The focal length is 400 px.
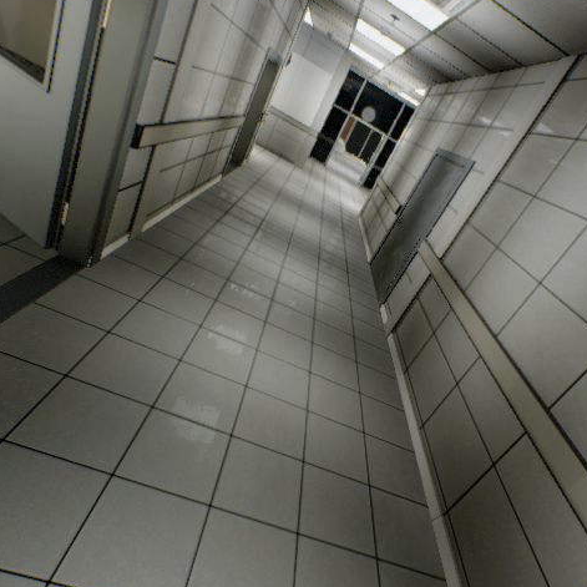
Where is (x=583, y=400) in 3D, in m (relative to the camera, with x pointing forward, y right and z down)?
(1.90, 1.52, 0.56)

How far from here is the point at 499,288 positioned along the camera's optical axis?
3.06 m

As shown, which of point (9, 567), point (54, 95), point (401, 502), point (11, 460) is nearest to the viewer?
point (9, 567)

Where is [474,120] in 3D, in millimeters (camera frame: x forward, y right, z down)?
(5343, 2473, -2326)

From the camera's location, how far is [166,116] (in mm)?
3575

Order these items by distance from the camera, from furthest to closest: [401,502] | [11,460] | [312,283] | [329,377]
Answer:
[312,283] > [329,377] > [401,502] > [11,460]

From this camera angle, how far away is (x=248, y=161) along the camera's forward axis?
32.2ft

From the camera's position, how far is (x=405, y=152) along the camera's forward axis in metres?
8.43

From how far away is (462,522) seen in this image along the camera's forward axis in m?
2.30

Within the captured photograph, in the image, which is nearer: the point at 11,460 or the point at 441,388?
the point at 11,460

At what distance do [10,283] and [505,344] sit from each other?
3.37m

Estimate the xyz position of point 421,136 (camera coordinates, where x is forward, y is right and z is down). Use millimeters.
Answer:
(7722, 2527, -3007)

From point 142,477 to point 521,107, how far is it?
4.78 meters

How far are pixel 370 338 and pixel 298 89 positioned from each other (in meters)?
9.49

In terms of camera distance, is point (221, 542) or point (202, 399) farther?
point (202, 399)

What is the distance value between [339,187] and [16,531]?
12529mm

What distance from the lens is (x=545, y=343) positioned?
2.33m

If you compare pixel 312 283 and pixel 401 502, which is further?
pixel 312 283

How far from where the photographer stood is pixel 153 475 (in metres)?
2.08

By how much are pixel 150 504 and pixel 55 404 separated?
2.48ft

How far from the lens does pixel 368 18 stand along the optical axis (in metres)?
6.57

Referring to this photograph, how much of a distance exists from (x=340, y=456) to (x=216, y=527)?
105 cm

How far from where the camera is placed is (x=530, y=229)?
9.89 feet
